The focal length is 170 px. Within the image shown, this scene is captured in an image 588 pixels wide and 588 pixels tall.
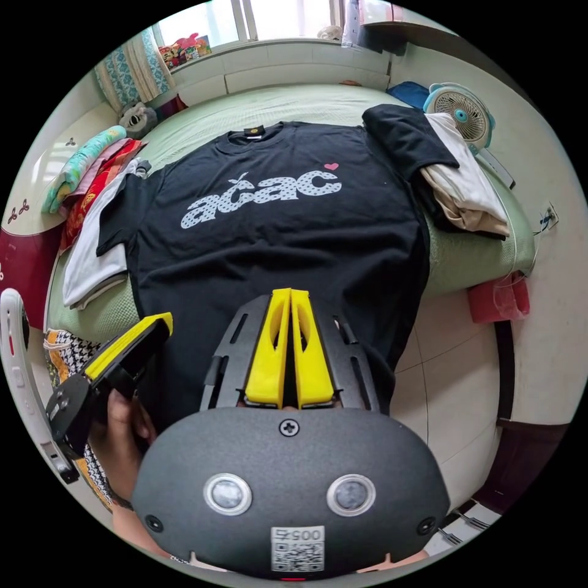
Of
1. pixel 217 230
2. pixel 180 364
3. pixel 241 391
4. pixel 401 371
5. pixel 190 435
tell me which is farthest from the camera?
pixel 401 371

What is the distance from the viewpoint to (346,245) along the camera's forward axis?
0.186 m

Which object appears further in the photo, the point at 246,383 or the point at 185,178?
the point at 185,178

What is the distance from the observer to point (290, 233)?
0.647 feet

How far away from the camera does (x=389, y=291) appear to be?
0.176 meters

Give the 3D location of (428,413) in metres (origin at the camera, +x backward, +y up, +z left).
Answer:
(-0.462, -0.463, -0.532)

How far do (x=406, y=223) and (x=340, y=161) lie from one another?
0.523ft

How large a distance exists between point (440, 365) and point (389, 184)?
0.690 m

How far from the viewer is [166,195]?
0.244 metres

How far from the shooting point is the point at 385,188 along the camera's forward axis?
0.682ft

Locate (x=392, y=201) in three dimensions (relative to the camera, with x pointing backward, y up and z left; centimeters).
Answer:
(-19.9, 13.7, -13.9)

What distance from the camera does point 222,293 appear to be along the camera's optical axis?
0.187 meters

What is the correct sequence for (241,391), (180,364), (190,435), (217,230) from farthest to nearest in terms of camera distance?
(217,230), (180,364), (241,391), (190,435)

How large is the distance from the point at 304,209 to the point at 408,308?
183 millimetres

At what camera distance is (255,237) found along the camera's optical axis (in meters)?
0.200

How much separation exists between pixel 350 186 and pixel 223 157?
0.264 metres

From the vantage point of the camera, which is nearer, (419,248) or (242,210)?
(419,248)

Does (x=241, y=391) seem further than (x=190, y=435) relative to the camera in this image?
Yes

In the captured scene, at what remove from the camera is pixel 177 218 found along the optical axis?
229 millimetres

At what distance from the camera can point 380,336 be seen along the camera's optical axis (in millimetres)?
168

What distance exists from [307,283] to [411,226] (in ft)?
0.529

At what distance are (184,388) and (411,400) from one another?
0.718 metres

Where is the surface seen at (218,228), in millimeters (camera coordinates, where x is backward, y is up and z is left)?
(-212, 95, 105)
